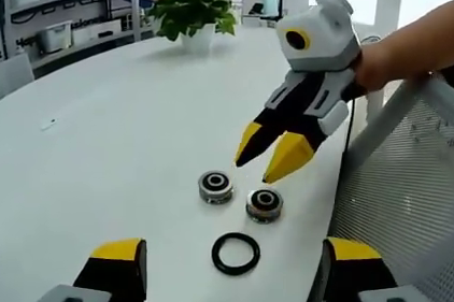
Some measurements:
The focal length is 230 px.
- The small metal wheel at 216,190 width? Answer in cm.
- 3.9 centimetres
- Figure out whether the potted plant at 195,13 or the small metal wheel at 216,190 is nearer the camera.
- The small metal wheel
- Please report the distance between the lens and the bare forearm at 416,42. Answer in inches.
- 8.4 inches
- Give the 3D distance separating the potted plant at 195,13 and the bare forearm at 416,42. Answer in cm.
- 76.1 centimetres
